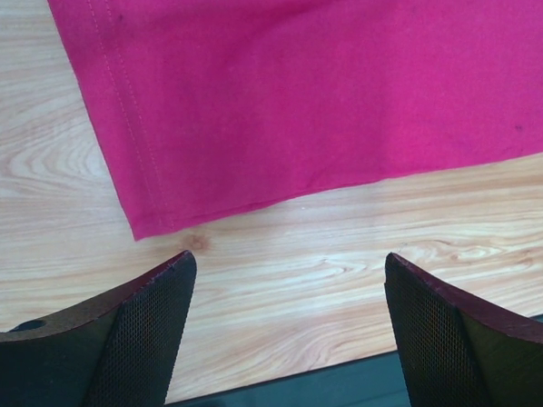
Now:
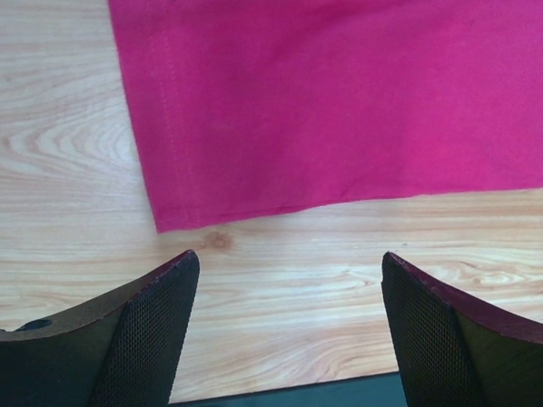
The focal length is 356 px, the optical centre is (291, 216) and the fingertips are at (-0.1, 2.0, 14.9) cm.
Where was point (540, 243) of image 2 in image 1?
[512, 215]
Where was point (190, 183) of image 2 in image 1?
[161, 190]
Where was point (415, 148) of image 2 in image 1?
[375, 135]
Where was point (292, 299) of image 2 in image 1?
[275, 292]
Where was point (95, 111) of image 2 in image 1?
[62, 131]
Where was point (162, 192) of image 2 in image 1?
[134, 201]
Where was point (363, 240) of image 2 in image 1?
[337, 228]
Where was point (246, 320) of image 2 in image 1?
[232, 316]
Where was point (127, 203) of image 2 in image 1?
[104, 215]
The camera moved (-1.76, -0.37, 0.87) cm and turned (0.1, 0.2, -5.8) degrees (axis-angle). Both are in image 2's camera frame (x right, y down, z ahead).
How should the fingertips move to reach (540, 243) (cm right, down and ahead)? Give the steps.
Same point in image 1: (512, 215)
Lens distortion: small
With the camera's turn undone = (512, 215) rotated by (-0.1, -0.2, 5.8) degrees = (509, 238)
Shift in x = 509 - 540 = -31 px
Pixels from centre = 509 - 291 = 218 px
Depth = (focal length * move right - pixels from centre * move ahead) / shift = (356 * (-1.76) - 218 * 0.87) / (-31) = (-626.56 - 189.66) / (-31) = -816.22 / (-31) = 26.3 cm
Right of the camera ≈ 18.7 cm
Down from the camera ≈ 2.1 cm
Offset = (right, down, depth) - fingertips = (18.7, 2.1, 26.3) - (-0.1, 2.0, 14.9) = (18.8, 0.1, 11.4) cm
Is that point where the fingertips would close? no
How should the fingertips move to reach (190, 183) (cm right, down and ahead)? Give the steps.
Same point in image 1: (161, 190)
Lens distortion: small
With the camera's turn undone = (161, 190) rotated by (-0.1, -0.2, 5.8) degrees = (163, 178)
Shift in x = 163 - 190 = -27 px
Pixels from centre = 163 - 291 = -128 px
Depth = (focal length * move right - pixels from centre * move ahead) / shift = (356 * (-1.76) - (-128) * 0.87) / (-27) = (-626.56 - (-111.36)) / (-27) = -515.2 / (-27) = 19.1 cm
Right of the camera = (x - centre x) * depth / focal length = (190 - 291) * 19.1 / 356 = -5.4 cm
Down from the camera = (y - centre y) * depth / focal length = (183 - 216) * 19.1 / 356 = -1.8 cm
Offset = (right, down, depth) - fingertips = (-5.4, -1.8, 19.1) - (-0.1, 2.0, 14.9) = (-5.3, -3.8, 4.2) cm
Is that point where the fingertips would close? no
